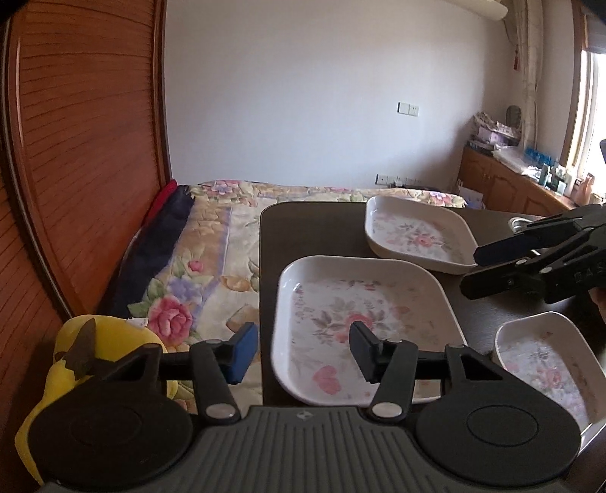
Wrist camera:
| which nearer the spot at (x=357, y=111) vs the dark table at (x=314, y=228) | dark table at (x=314, y=228) |
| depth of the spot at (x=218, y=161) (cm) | 185 |
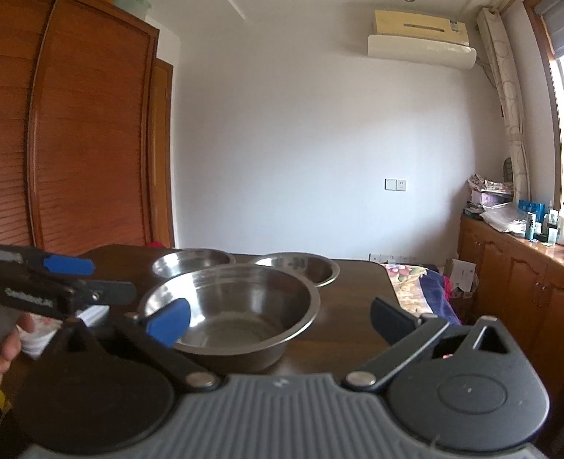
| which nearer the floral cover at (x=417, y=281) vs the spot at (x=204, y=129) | floral cover at (x=417, y=281) |
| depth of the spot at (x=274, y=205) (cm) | 212 |
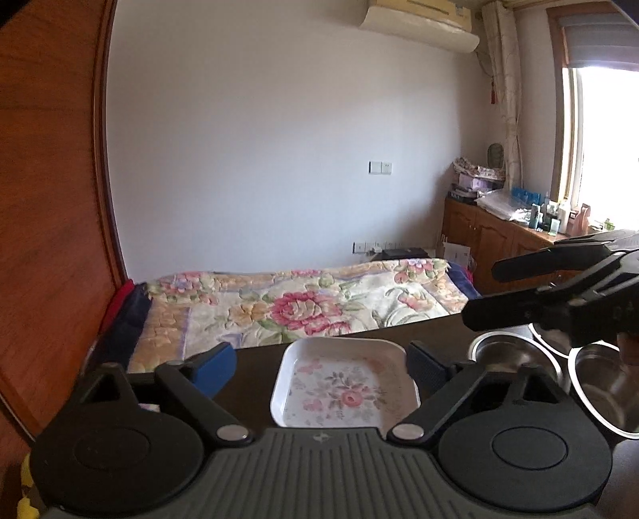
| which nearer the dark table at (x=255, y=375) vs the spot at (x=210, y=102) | dark table at (x=255, y=375) |
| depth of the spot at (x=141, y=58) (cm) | 122 |
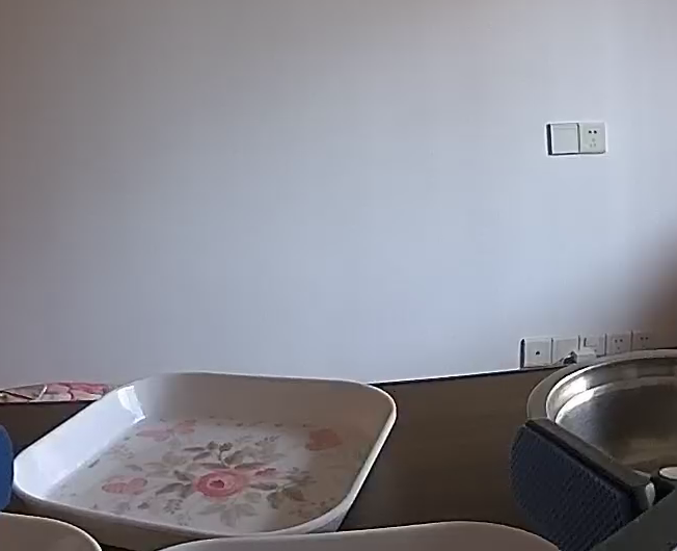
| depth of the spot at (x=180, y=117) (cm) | 192 |
